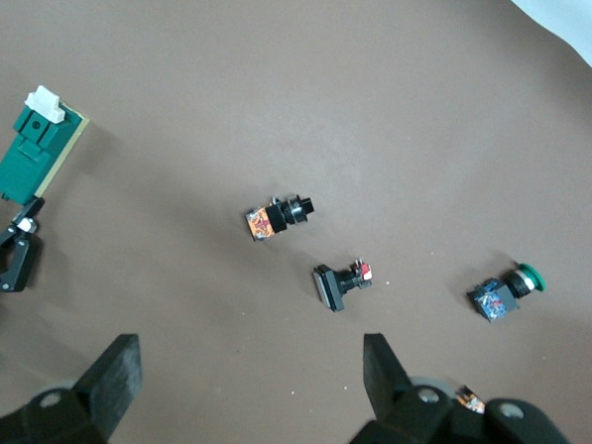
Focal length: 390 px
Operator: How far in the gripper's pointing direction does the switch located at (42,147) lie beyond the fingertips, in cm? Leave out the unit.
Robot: 25.5
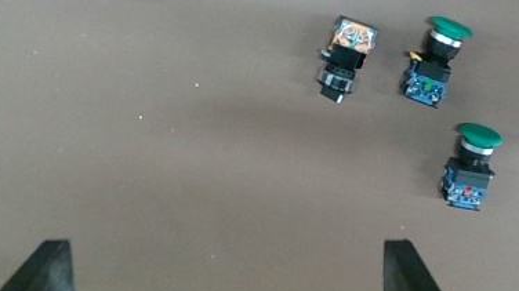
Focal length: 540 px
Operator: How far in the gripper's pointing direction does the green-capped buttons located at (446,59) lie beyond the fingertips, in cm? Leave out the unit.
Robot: 32.4
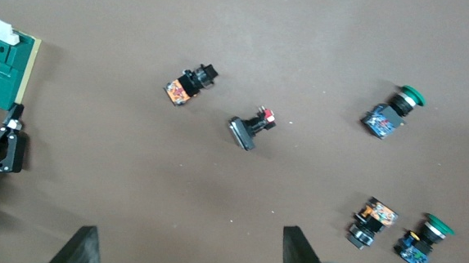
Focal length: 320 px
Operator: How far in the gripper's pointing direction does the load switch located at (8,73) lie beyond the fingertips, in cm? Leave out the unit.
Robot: 32.6
